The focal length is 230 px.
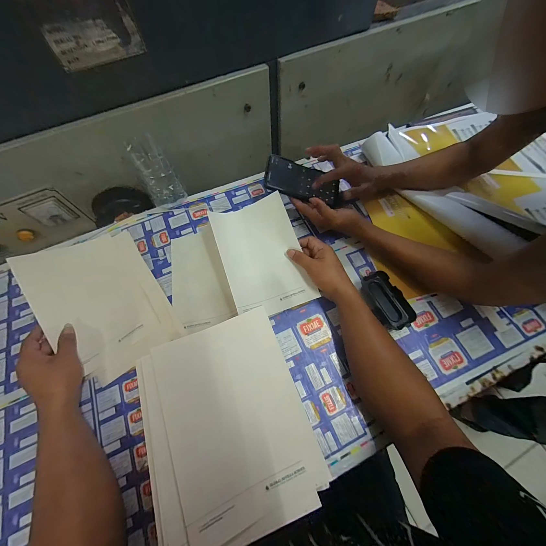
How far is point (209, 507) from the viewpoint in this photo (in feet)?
0.813

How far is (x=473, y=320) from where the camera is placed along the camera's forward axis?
43.3cm

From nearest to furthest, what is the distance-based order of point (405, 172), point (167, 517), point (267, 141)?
point (167, 517) → point (405, 172) → point (267, 141)

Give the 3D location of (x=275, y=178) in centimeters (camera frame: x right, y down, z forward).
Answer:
(0.5, -19.4, 47.4)

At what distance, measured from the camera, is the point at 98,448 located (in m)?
0.335

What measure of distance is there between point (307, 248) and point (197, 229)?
249mm

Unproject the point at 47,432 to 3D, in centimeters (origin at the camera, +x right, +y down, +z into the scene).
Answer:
(-30.4, 21.5, 31.0)

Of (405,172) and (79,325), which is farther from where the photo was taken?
(405,172)

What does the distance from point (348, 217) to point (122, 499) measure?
563mm

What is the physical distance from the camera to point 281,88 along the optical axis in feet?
1.741

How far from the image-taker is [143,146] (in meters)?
0.472

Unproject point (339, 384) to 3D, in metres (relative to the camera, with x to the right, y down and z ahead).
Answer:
(0.113, 0.189, 0.390)

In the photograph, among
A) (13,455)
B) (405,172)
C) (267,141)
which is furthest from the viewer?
(267,141)

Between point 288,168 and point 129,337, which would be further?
point 288,168

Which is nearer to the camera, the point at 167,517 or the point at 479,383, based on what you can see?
the point at 167,517

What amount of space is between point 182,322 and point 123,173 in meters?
0.351

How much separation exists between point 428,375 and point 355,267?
0.227 meters

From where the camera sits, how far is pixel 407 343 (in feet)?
1.371

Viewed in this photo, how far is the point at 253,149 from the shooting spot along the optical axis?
61.0 centimetres

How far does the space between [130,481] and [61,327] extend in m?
0.267

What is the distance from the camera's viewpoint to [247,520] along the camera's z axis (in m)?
0.247

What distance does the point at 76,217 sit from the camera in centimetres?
53.9

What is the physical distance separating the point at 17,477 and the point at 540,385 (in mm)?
1740
